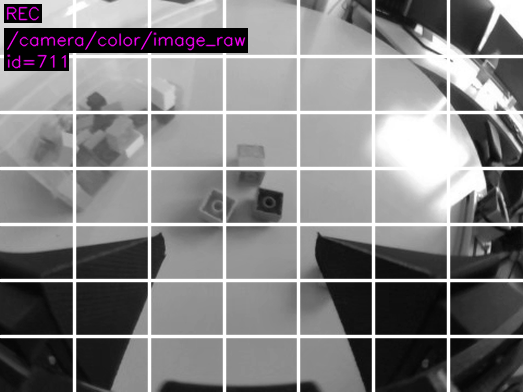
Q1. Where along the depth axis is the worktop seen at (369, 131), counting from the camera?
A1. 410 mm

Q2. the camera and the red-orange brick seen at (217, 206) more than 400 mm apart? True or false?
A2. False

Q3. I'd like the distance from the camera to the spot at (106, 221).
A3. 244 mm

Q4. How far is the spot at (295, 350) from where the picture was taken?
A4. 226 mm

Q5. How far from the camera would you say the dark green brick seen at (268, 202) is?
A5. 284 mm

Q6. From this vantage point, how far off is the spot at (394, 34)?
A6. 839 mm

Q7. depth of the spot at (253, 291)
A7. 249 mm

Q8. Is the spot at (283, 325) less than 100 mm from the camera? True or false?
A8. False

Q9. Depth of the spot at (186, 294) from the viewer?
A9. 232 mm

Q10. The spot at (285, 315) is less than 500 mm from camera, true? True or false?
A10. True

